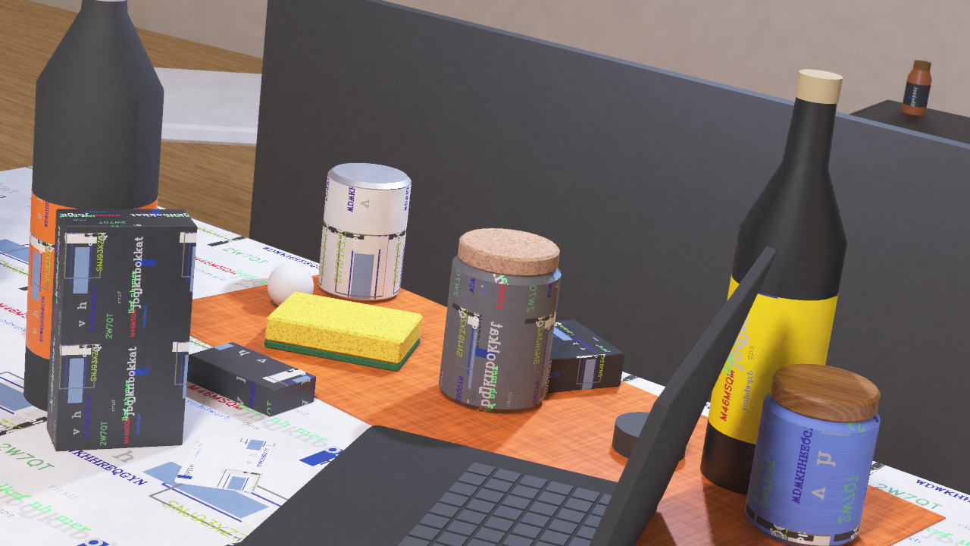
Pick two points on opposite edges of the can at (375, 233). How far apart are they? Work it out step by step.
True span ≈ 7.2 cm
Endpoints: (323, 228), (405, 237)
Span in pixels = √((405 − 323)² + (237 − 228)²) = 82 px
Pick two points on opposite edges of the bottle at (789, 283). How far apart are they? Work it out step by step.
True span ≈ 7.5 cm
Endpoints: (731, 274), (838, 292)
Span in pixels = √((838 − 731)² + (292 − 274)²) = 109 px
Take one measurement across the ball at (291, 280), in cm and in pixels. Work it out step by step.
True span ≈ 3.8 cm
Endpoints: (268, 289), (310, 274)
Span in pixels = √((310 − 268)² + (289 − 274)²) = 45 px
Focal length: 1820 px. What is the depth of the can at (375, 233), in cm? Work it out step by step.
Distance from the camera = focal length × true span / span in pixels = 1820 × 7.2 / 82 = 159.8 cm
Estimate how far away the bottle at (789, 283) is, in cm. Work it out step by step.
Distance from the camera = focal length × true span / span in pixels = 1820 × 7.5 / 109 = 125.2 cm
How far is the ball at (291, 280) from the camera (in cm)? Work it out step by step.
Distance from the camera = focal length × true span / span in pixels = 1820 × 3.8 / 45 = 153.7 cm
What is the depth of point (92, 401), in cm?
123.8
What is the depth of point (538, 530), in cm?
117.7
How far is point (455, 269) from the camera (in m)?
1.383
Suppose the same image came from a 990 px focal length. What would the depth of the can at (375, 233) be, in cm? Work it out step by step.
Distance from the camera = focal length × true span / span in pixels = 990 × 7.2 / 82 = 86.9 cm
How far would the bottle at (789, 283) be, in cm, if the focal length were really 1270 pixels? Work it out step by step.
Distance from the camera = focal length × true span / span in pixels = 1270 × 7.5 / 109 = 87.4 cm
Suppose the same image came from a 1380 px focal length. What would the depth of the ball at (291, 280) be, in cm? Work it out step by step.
Distance from the camera = focal length × true span / span in pixels = 1380 × 3.8 / 45 = 116.5 cm
